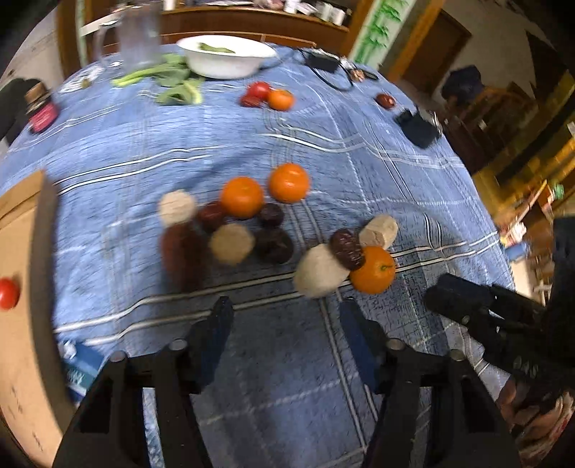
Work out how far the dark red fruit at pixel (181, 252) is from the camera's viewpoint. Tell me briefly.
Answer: About 12.5 cm.
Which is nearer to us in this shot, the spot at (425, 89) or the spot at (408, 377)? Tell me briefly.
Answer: Going with the spot at (408, 377).
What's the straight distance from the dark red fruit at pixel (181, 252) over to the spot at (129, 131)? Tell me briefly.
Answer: Looks like 17.8 cm.
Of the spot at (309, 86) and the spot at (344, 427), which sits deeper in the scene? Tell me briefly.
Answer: The spot at (309, 86).
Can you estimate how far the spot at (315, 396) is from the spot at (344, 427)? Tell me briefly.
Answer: About 3.8 cm.
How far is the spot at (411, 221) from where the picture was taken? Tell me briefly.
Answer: That's 20.6 cm.
